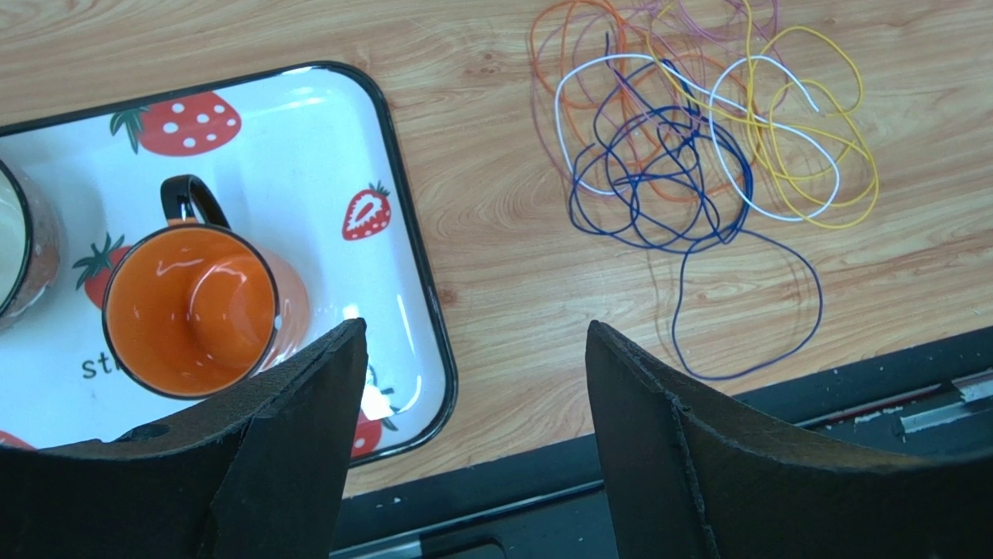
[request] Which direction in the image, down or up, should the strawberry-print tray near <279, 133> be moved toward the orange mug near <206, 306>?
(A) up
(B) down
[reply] B
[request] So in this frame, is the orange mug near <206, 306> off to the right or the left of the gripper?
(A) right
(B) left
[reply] B
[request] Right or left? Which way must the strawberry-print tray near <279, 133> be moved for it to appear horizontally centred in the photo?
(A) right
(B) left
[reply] A
